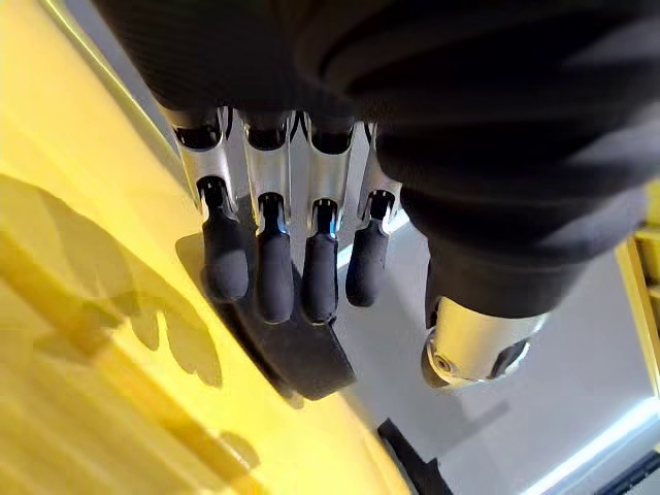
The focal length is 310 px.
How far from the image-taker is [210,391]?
0.346ft

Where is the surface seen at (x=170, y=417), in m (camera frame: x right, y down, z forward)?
(-0.041, 0.041, 0.081)

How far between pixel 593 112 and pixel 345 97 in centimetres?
4.1

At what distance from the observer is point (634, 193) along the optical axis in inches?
2.37

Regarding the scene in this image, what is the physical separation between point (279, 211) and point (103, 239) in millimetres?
62

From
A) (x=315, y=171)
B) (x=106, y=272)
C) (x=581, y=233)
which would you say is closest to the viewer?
(x=581, y=233)

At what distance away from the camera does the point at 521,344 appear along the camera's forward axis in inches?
4.29

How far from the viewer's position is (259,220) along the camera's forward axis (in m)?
0.133

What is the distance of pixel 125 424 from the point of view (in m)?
0.070

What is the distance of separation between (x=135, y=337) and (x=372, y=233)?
0.319 feet

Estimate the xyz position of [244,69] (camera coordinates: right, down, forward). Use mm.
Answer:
(-18, -40, 65)

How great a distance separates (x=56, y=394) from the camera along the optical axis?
0.201 feet

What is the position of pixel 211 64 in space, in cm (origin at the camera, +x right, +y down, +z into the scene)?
(-2.5, -4.0, 6.5)

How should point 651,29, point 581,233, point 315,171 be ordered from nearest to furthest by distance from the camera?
point 651,29, point 581,233, point 315,171

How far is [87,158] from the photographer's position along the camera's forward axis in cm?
13.8

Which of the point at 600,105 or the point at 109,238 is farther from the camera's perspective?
the point at 109,238

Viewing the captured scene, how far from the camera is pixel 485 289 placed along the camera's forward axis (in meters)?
0.090

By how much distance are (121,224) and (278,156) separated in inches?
2.78

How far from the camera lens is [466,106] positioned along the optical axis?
50 mm

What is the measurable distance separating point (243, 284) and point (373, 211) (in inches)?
2.56

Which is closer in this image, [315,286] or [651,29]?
[651,29]

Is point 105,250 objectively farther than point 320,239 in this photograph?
No

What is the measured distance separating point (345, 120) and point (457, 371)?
0.354ft
